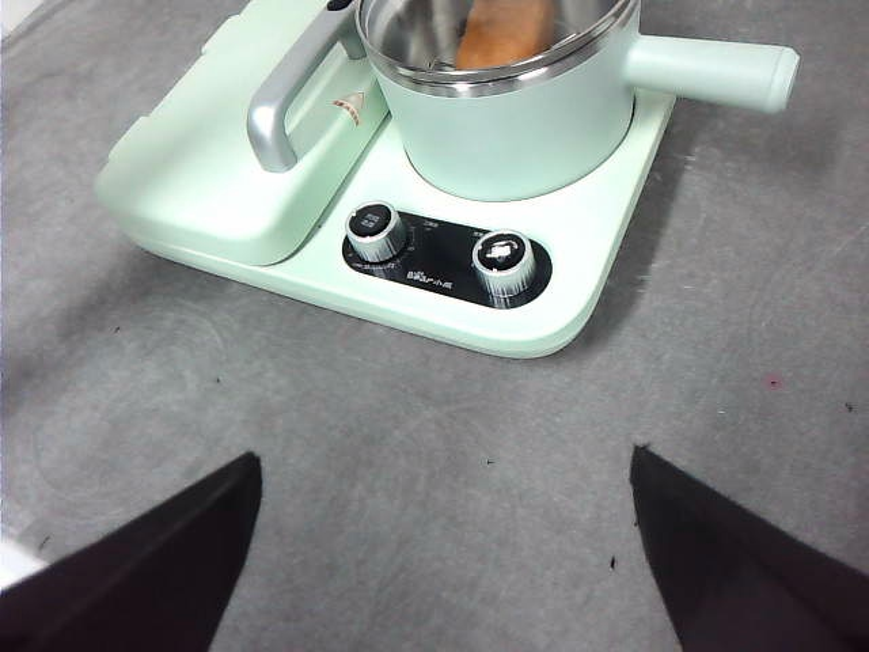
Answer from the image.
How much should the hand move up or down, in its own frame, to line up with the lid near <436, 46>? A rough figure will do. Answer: 9 centimeters up
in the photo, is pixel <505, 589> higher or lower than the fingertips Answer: Lower
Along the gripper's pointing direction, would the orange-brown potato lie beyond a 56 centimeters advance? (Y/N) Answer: N
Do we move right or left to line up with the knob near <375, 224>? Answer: Left
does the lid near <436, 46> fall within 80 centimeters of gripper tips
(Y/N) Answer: Y
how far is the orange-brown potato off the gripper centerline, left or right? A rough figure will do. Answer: 3 centimeters right
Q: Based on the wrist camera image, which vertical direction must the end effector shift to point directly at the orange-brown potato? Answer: Up
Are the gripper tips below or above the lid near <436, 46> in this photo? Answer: Below
